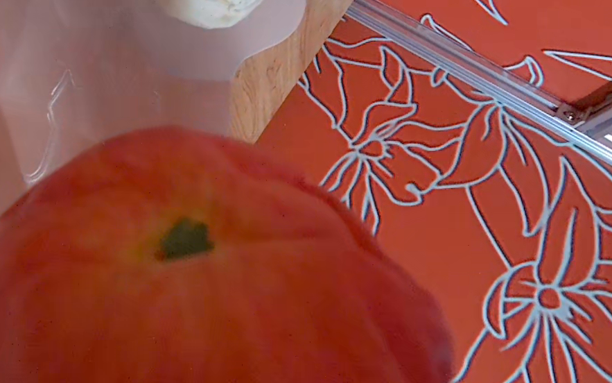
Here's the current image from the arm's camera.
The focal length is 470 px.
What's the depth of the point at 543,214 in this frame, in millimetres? 824
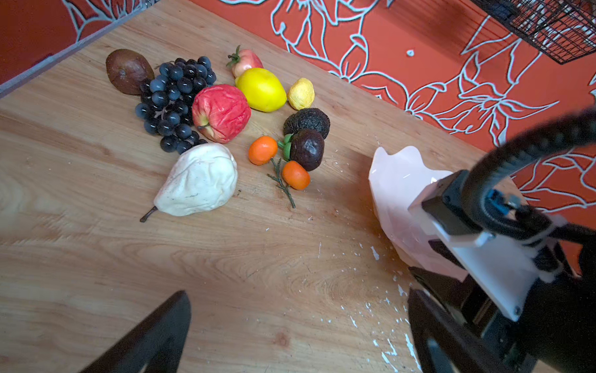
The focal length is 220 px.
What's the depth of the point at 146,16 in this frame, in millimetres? 411
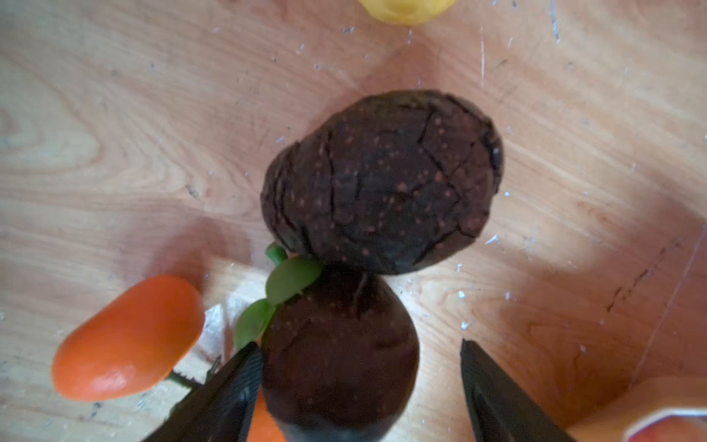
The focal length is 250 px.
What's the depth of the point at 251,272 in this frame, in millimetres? 119
